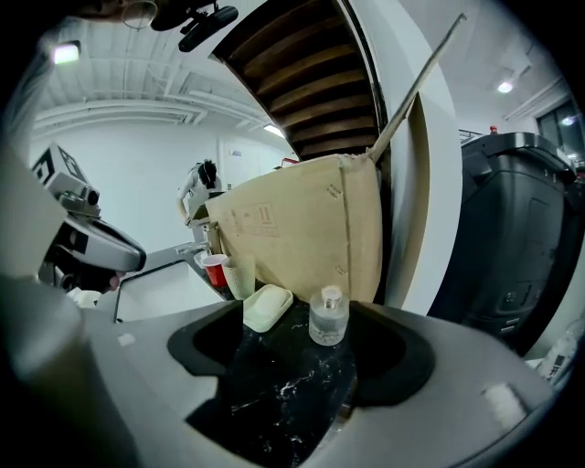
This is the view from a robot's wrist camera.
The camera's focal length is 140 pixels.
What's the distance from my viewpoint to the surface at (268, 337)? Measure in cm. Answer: 21.8 cm
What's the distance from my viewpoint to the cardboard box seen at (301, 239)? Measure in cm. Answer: 23.3 cm
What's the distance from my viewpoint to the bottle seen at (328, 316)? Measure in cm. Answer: 18.2 cm
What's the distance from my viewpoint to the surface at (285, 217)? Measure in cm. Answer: 23.3 cm
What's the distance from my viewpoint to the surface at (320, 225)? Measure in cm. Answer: 20.0 cm
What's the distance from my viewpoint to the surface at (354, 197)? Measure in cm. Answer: 16.2 cm
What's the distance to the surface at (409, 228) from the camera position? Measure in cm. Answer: 47.5 cm
